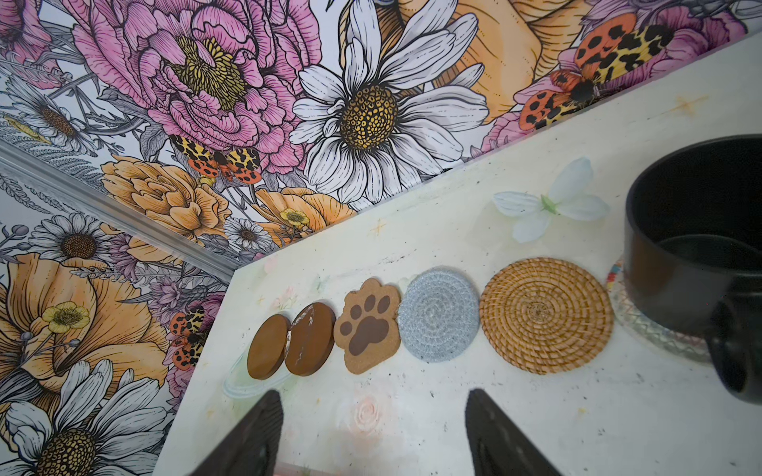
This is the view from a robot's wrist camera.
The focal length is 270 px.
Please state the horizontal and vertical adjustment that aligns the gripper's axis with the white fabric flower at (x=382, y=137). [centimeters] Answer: right 1.9 centimeters and up 4.8 centimeters
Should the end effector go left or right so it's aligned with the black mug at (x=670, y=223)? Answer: right
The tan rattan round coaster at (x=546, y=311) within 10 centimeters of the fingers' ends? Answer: nope
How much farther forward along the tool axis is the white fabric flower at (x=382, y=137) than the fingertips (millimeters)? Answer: around 391 millimeters
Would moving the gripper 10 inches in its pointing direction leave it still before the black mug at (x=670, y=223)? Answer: nope
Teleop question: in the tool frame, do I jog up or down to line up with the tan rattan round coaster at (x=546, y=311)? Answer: down
